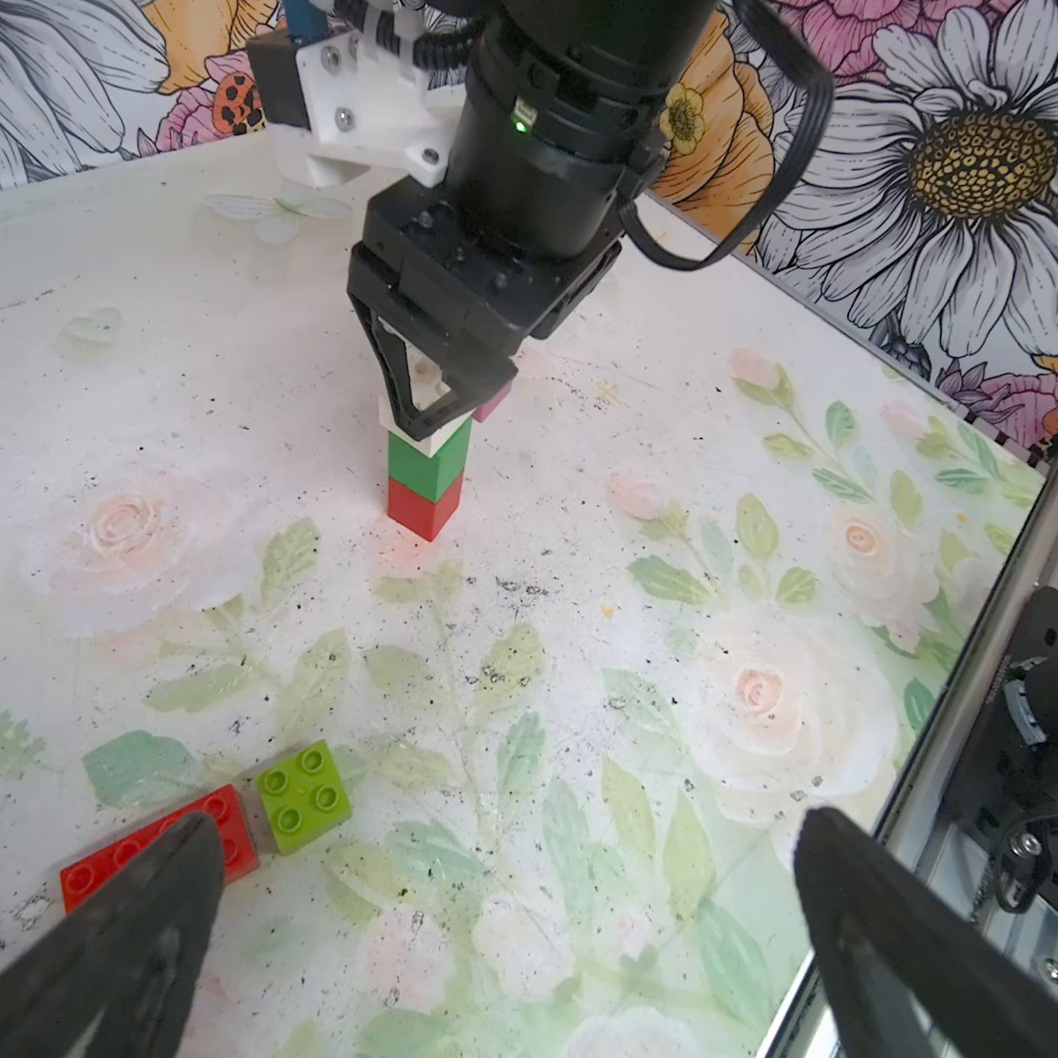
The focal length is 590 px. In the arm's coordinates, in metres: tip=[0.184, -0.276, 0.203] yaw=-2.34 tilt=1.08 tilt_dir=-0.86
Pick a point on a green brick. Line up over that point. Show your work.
Green brick: at (302, 791)
Going straight down, the gripper lands at: (442, 910)
Gap right in the image ≈ -0.063 m
Gap up in the image ≈ 0.039 m
Image right, in the arm's axes = (cos(yaw), sin(yaw)) = (cos(-2.34), sin(-2.34)) = (-0.696, -0.718)
Image up, in the arm's axes = (-sin(yaw), cos(yaw)) = (0.718, -0.696)
Move = gap right × image right + gap up × image up = -0.063 × (-0.696, -0.718) + 0.039 × (0.718, -0.696) = (0.072, 0.018) m
Goal = tip + move = (0.184, -0.276) + (0.072, 0.018) = (0.256, -0.258) m
Length of the move = √(0.072² + 0.018²) = 0.074 m
Lined up already (within 0.02 m)? 0.074 ≥ 0.02, so no
